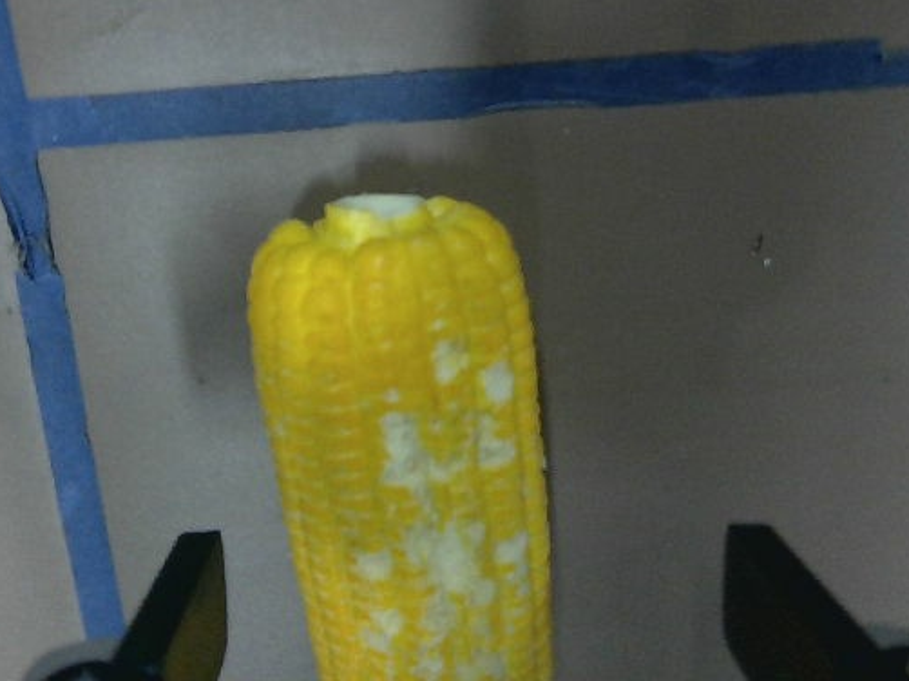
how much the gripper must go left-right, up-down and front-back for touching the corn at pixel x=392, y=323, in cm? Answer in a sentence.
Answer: The fingertips need to go 1.4 centimetres to the left, 4.9 centimetres up and 2.2 centimetres back.
